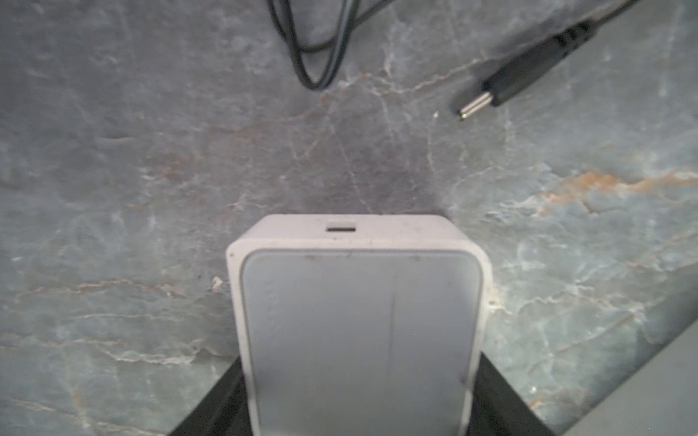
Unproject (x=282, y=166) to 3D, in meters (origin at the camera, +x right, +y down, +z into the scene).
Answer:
(-0.023, -0.014, 0.079)

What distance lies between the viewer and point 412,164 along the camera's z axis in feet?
0.259

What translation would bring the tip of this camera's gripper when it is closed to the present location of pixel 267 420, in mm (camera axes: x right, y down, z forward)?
(-25, 6, -21)

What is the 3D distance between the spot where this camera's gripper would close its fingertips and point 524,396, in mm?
75

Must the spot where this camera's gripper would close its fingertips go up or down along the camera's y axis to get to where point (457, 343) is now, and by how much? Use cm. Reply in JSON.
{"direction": "up", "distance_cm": 1.9}

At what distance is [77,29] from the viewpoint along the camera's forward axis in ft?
0.229

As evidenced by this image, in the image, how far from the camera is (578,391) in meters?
0.102

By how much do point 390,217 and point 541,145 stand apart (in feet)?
0.168

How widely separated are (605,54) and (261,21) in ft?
0.322

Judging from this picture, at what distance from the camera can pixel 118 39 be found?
0.231 feet

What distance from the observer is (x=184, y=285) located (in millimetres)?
91

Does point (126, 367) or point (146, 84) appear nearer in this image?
point (146, 84)

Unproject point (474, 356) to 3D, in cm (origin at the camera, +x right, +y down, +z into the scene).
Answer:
(3.3, 3.6, 6.7)

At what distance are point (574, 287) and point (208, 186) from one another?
133mm

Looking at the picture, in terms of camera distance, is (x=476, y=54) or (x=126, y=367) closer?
(x=476, y=54)

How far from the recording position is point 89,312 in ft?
0.309

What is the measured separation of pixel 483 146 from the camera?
7.7 centimetres

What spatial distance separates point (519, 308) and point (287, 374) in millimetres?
84

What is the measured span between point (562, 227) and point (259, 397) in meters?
0.109

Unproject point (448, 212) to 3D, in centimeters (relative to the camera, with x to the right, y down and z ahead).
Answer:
(3.2, -0.1, 8.3)

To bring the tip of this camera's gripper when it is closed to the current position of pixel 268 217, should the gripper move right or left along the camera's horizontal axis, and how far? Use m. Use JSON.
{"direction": "left", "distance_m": 0.027}

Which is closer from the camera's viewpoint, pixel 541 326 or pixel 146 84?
pixel 146 84

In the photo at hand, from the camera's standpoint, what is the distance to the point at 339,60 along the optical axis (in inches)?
2.78

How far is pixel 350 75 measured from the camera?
0.072m
